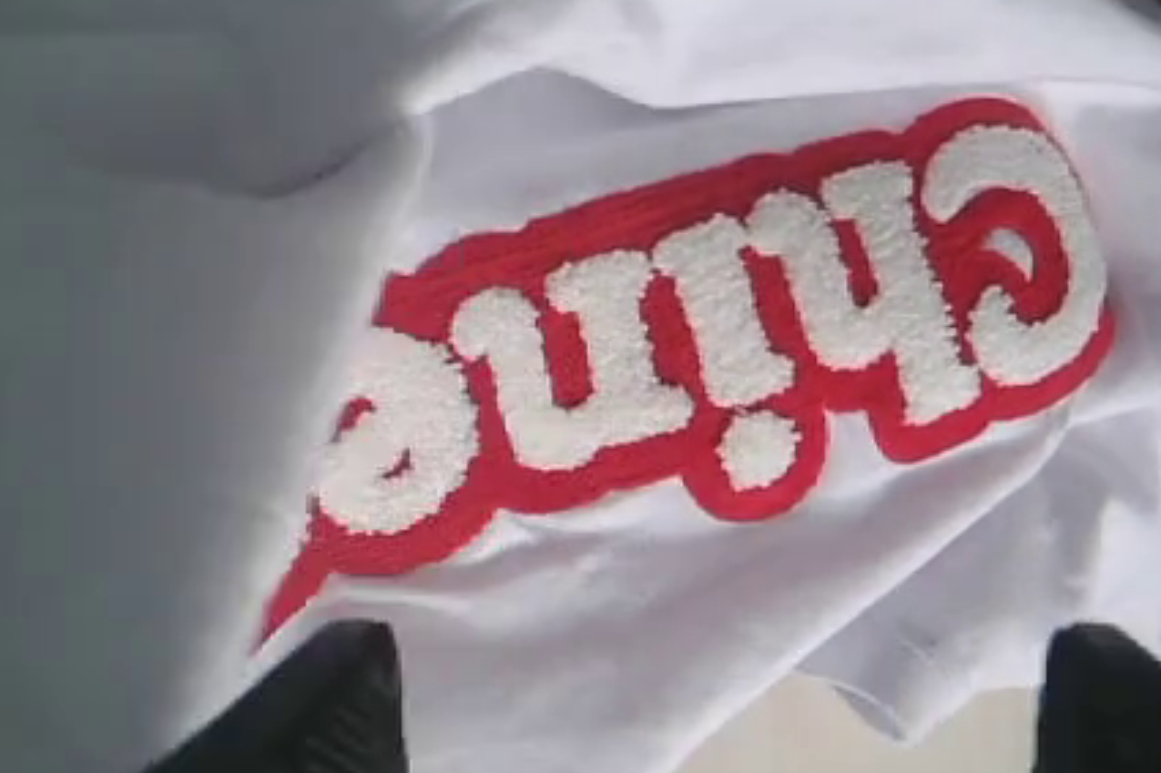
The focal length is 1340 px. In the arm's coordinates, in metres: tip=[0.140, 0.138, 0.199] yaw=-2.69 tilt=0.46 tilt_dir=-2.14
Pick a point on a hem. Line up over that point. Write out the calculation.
Hem: pixel (670, 673)
Spot straight below the gripper: (370, 396)
Offset right in the image ≈ 0.068 m
Offset up in the image ≈ -0.069 m
Image right, in the arm's axes = (cos(yaw), sin(yaw)) = (cos(-2.69), sin(-2.69)) = (-0.900, -0.436)
Image up, in the arm's axes = (-sin(yaw), cos(yaw)) = (0.436, -0.900)
Move = offset right * image right + offset up * image up = 0.068 * (-0.900, -0.436) + (-0.069) * (0.436, -0.900) = (-0.091, 0.032) m
Goal = tip + move = (0.140, 0.138) + (-0.091, 0.032) = (0.049, 0.170) m
Length of the move = sqrt((-0.091)^2 + 0.032^2) = 0.096 m
Lined up already (within 0.02 m)? 0.096 >= 0.02, so no
